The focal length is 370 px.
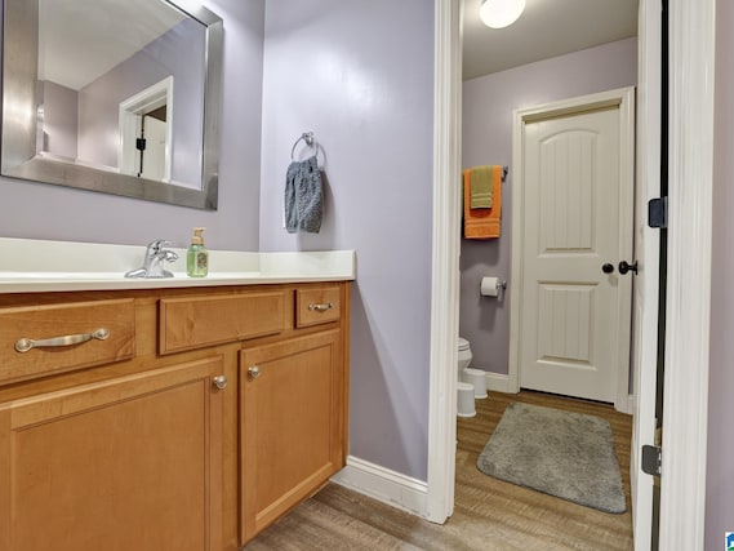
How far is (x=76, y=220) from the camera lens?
4.00ft

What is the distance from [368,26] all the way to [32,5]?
1095mm

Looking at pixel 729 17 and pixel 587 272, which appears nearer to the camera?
pixel 729 17

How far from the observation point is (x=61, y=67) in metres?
1.18

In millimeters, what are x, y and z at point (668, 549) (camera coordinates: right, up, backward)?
(757, -686, -945)

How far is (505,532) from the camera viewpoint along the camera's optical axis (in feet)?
4.12

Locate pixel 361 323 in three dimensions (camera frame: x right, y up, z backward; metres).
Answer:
(-0.02, -0.19, -1.49)

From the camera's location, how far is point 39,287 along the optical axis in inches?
25.6

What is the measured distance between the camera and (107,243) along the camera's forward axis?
4.22 ft

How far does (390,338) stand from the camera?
143 centimetres

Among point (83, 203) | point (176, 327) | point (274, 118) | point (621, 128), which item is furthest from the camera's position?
point (621, 128)

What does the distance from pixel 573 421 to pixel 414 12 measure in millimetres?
2228

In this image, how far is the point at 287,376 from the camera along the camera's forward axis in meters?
1.19

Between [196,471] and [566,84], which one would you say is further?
[566,84]

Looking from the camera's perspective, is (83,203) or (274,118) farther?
(274,118)

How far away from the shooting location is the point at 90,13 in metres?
1.25

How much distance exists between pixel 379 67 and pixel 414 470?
60.5 inches

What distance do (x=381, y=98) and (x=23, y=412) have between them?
1395mm

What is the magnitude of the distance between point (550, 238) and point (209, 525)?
2548 millimetres

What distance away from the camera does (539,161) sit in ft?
8.72

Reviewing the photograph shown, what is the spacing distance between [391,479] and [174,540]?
0.77 meters

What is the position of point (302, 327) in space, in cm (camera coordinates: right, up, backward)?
(-22, -18, -126)

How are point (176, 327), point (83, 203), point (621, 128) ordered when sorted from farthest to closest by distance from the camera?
point (621, 128)
point (83, 203)
point (176, 327)
